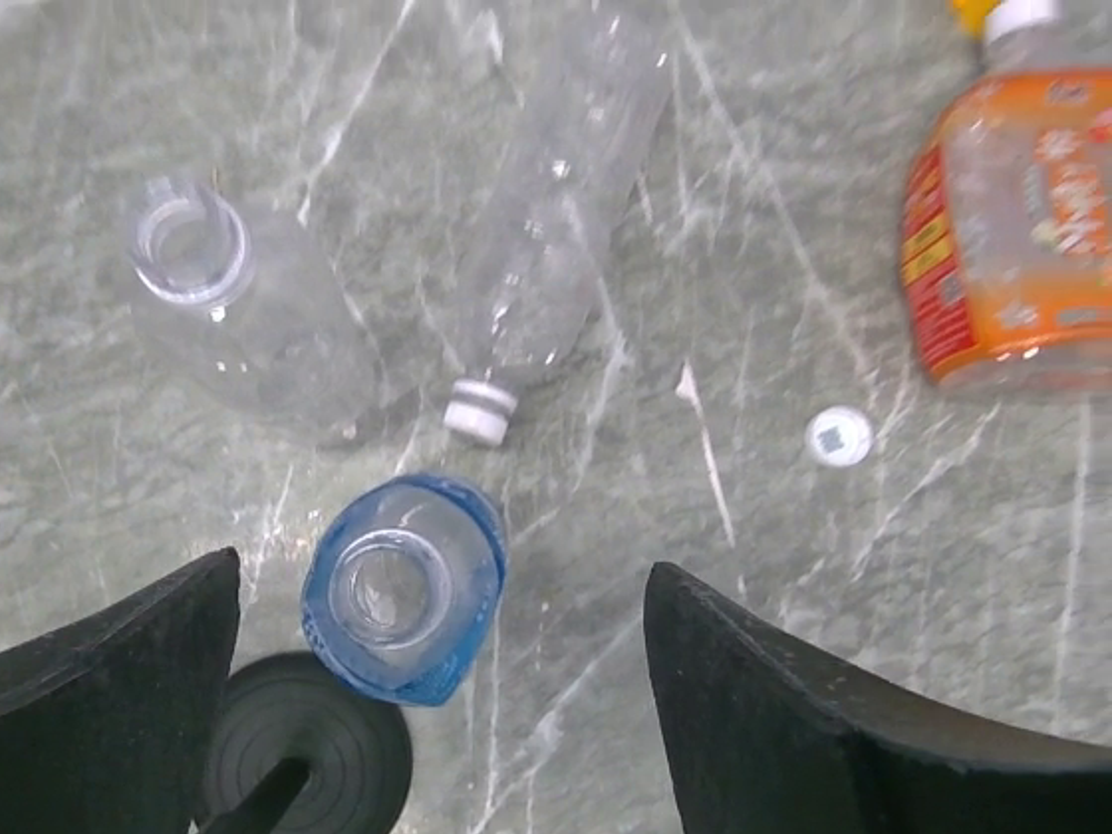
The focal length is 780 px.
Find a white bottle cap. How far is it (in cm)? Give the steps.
Location: (479, 412)
Opposite edges: (451, 399), (506, 421)
Size in pixels = sqrt((506 - 451)^2 + (421 - 399)^2) = 59 px
True size ≈ 2.8 cm
Distance from the camera = focal length * true size / size in pixels = 780 * 2.8 / 59 = 37.0 cm
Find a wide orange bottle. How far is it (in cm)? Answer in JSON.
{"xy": [1007, 217], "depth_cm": 35.1}
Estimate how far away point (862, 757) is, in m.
0.065
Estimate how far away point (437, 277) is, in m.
0.409
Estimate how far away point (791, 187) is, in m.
0.417
